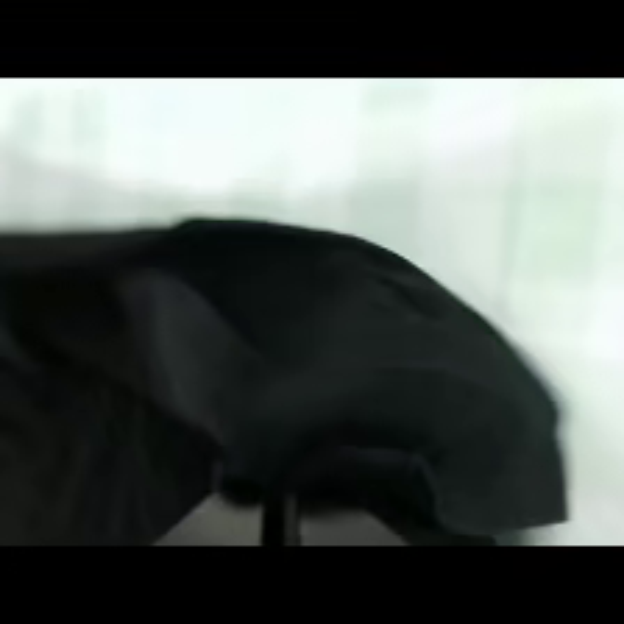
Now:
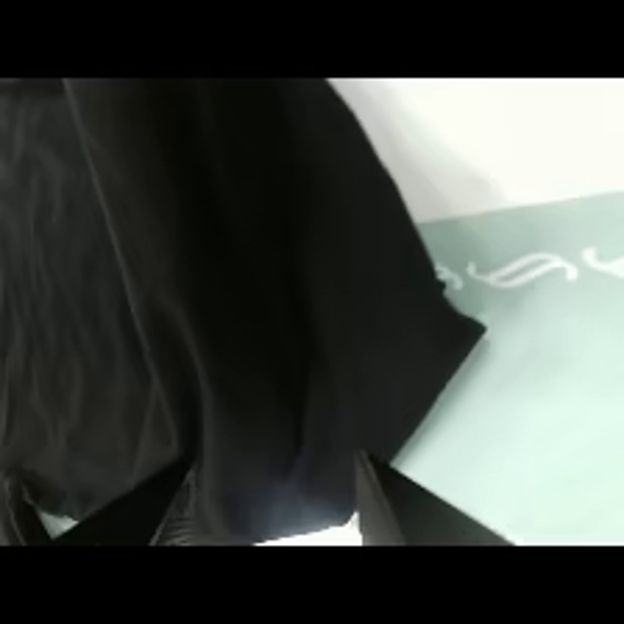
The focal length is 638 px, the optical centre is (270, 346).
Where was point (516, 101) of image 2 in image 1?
out of view
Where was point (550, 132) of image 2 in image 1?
out of view
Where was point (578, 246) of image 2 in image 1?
out of view
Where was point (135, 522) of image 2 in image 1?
on the gripper
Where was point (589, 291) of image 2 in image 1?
out of view
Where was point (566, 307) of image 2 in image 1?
out of view
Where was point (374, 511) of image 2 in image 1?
on the gripper
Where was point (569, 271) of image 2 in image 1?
out of view
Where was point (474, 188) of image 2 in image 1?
out of view
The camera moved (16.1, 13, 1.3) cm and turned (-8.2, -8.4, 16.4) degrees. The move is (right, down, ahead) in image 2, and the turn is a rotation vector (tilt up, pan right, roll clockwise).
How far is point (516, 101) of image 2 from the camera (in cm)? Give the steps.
Same point in image 1: out of view, so can't triangulate
Depth ≈ 18.3 cm
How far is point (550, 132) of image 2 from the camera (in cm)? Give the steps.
Same point in image 1: out of view, so can't triangulate
Depth ≈ 17.9 cm
